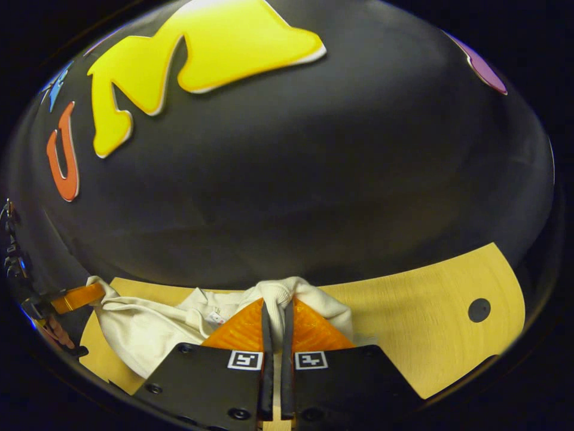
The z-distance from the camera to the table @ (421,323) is 0.19 m.
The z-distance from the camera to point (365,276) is 0.30 m.
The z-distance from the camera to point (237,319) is 0.10 m.
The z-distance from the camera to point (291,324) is 0.10 m.
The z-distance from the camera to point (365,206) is 0.21 m.
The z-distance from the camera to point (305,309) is 0.11 m.
